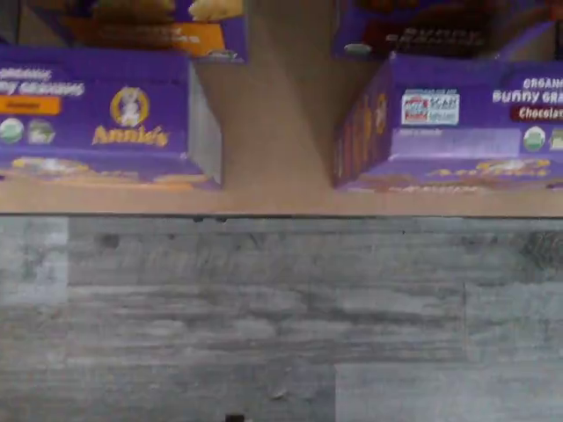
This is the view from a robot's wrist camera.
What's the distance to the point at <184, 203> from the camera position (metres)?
0.432m.
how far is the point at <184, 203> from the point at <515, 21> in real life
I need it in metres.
0.274m.
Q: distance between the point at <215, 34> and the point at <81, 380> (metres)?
0.332m.
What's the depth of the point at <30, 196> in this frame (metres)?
0.424m.
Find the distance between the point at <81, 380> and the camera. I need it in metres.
0.491m.
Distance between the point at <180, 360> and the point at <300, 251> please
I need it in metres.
0.151m.
